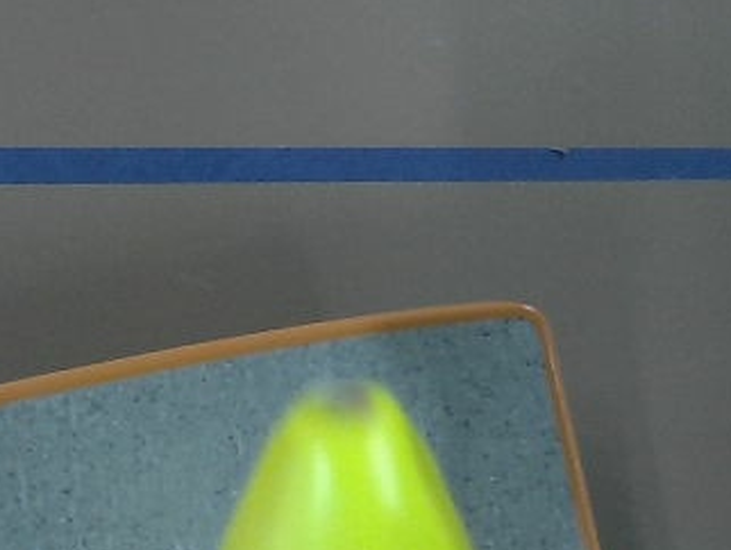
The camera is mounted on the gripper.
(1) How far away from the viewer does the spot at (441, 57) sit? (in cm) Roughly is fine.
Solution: 32 cm.
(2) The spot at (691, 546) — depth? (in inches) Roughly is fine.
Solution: 13 in.
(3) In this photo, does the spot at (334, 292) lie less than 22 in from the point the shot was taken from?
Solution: Yes.
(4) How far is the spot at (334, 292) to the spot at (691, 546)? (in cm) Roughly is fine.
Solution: 13 cm.
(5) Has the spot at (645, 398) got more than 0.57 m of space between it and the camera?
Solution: No.
